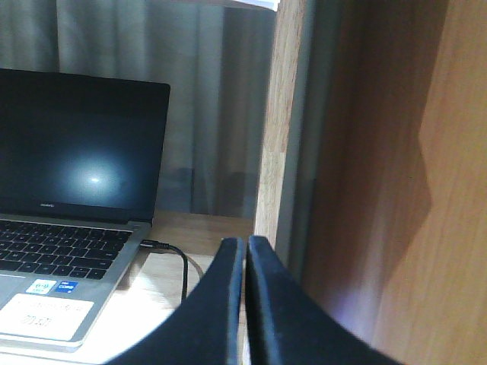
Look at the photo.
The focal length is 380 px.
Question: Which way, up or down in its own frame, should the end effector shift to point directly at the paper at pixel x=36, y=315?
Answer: Move down.

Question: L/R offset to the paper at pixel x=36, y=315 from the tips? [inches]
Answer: Around 7.6 in to the left.

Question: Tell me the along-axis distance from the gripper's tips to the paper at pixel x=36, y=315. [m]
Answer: Estimated 0.186 m.

